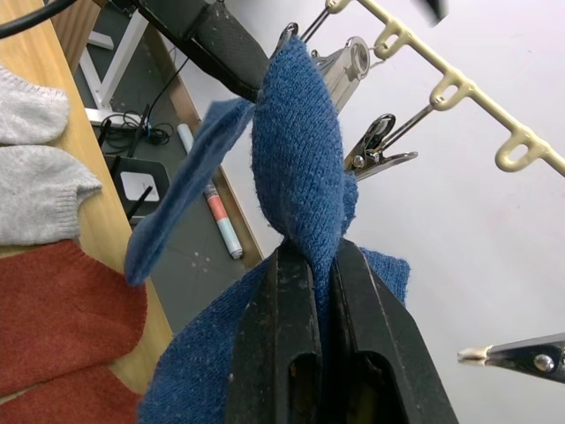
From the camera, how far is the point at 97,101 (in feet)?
3.818

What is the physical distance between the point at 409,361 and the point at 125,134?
1.277 m

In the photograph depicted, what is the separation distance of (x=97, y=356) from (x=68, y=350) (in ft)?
0.061

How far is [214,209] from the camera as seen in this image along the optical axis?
1.213 m

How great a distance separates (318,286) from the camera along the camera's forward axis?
7.6cm

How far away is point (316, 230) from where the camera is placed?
7.8 centimetres

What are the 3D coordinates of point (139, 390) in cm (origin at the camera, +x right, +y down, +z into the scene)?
(-10.1, 12.9, 24.1)

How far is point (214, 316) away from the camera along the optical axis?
10.1 centimetres

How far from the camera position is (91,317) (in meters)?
0.242

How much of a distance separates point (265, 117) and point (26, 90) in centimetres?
33.1

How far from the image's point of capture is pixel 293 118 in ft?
0.260

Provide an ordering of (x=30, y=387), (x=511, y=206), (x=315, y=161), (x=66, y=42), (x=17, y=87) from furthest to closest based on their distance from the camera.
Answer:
(x=511, y=206) → (x=66, y=42) → (x=17, y=87) → (x=30, y=387) → (x=315, y=161)

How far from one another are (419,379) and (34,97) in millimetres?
372

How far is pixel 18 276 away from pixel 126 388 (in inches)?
4.13

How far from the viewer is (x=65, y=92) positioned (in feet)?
1.077

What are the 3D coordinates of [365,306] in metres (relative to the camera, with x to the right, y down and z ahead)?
(0.016, 0.019, 0.066)

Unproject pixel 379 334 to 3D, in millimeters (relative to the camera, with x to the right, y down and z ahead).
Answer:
(17, 23, 61)

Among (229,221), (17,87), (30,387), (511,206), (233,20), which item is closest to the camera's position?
(233,20)

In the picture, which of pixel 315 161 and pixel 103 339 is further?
pixel 103 339

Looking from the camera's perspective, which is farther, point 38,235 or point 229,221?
point 229,221

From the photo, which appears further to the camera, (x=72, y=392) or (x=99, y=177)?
(x=99, y=177)

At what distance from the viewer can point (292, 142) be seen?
3.10 inches

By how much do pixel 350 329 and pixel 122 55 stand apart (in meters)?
1.242
